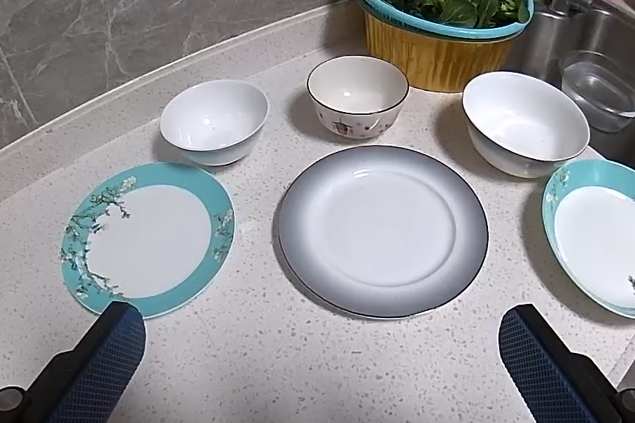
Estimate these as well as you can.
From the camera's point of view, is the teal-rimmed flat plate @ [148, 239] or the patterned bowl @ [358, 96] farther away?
The patterned bowl
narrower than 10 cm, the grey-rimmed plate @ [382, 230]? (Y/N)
N
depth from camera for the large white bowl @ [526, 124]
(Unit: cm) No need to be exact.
60 cm
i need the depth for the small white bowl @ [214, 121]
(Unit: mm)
581 mm
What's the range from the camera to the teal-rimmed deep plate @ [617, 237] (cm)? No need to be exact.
49 cm
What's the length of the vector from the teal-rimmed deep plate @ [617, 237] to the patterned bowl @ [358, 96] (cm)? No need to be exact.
42 cm
